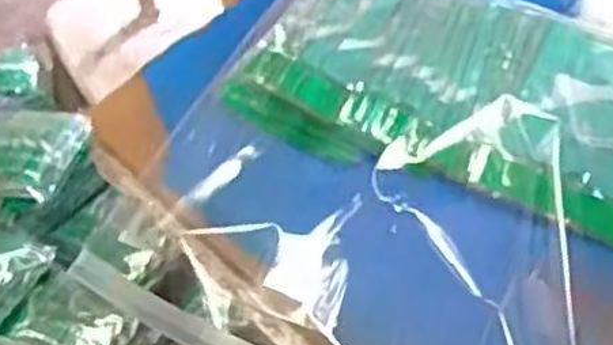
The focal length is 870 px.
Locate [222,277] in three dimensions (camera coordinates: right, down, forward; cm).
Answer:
(-5.2, 6.6, 54.1)

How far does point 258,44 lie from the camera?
588 mm

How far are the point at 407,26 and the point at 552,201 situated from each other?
0.521 feet

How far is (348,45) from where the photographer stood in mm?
576

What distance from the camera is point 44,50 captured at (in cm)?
159.4

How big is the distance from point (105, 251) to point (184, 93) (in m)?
0.78

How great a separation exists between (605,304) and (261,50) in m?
0.27

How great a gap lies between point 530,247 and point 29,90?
48.64 inches

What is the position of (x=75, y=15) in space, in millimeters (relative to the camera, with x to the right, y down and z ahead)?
(-414, -280, 1591)

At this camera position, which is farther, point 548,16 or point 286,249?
point 548,16

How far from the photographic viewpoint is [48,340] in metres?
1.27

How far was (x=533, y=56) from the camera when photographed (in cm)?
56.2

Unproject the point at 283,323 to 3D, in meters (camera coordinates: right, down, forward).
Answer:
(-0.014, 0.090, 0.515)

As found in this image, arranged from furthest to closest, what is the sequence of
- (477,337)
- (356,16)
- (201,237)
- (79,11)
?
(79,11)
(356,16)
(201,237)
(477,337)

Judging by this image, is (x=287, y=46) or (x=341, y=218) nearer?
(x=341, y=218)

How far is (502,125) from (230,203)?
0.17 meters

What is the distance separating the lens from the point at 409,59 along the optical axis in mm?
572

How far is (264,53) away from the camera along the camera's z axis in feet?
1.91

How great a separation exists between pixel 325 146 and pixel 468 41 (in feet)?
0.39

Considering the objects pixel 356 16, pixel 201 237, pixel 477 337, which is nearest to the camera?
pixel 477 337

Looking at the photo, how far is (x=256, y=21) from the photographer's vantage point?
61.2 cm

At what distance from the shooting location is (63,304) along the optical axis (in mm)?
1282
